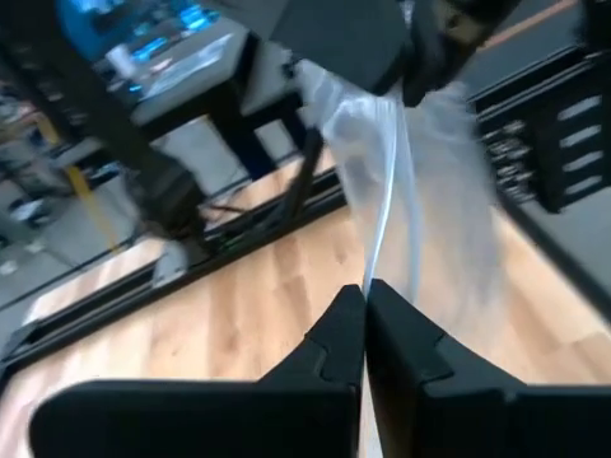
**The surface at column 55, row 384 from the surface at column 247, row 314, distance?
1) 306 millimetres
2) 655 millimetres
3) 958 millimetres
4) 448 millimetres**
1) 306 millimetres

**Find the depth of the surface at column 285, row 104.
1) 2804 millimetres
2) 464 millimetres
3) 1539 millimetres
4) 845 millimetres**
4) 845 millimetres

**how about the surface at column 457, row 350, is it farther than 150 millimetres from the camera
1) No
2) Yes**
1) No

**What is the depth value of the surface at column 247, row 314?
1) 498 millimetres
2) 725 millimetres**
1) 498 millimetres

